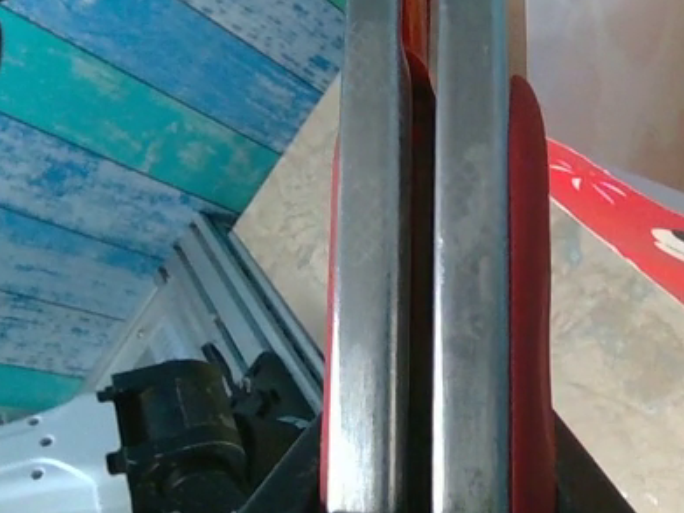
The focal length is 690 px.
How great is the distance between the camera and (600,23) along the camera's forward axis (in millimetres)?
211

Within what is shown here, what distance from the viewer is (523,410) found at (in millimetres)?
69

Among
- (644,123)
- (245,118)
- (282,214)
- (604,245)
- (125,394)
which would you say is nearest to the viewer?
(644,123)

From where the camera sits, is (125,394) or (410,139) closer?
(410,139)

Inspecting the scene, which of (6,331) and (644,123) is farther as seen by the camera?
(6,331)

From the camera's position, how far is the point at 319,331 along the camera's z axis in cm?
55.9

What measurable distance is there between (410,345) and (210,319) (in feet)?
1.988

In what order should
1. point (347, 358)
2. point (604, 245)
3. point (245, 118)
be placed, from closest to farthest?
point (347, 358)
point (604, 245)
point (245, 118)

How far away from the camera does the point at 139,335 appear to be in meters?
0.749

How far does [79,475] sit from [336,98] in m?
0.382

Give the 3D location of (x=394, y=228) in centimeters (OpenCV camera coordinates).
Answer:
(0.6, -0.3, 7.6)

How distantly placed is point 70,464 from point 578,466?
37.2cm

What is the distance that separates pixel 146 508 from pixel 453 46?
1.310 ft

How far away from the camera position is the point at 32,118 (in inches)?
24.12

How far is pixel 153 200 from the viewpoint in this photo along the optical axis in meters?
0.712

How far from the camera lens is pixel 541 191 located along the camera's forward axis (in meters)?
0.073

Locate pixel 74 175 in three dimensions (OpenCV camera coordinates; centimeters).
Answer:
(-24.4, -7.5, 65.9)

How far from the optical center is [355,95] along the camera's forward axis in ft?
0.263

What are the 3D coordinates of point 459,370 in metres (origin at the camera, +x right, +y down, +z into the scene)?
(0.012, 0.012, 0.070)

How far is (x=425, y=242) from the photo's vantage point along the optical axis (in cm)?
8.1

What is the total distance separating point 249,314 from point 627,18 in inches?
18.43

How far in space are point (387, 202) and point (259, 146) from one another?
2.211ft
